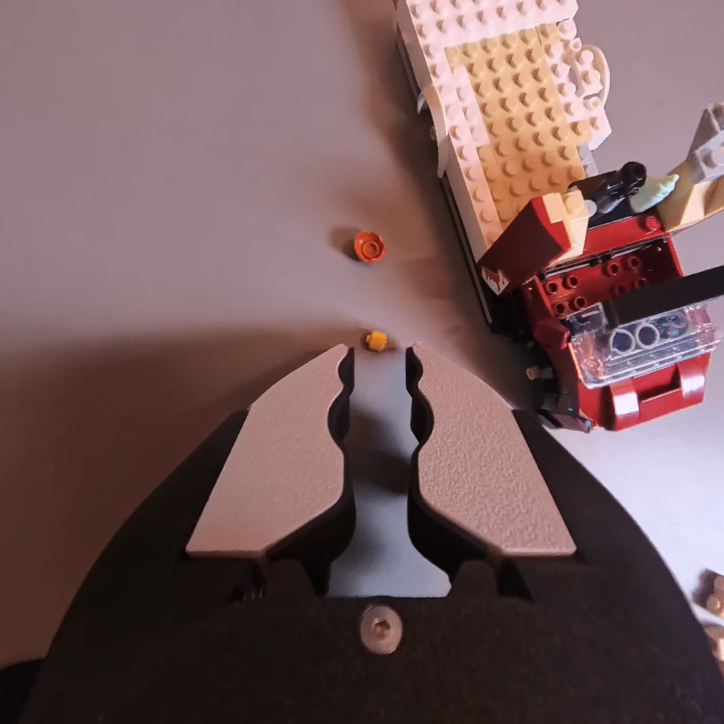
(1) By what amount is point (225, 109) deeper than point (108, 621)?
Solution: 10.5 cm
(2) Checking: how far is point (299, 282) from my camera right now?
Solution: 15.3 cm
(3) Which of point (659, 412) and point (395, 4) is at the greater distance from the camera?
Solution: point (395, 4)
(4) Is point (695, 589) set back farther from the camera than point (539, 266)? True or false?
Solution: true
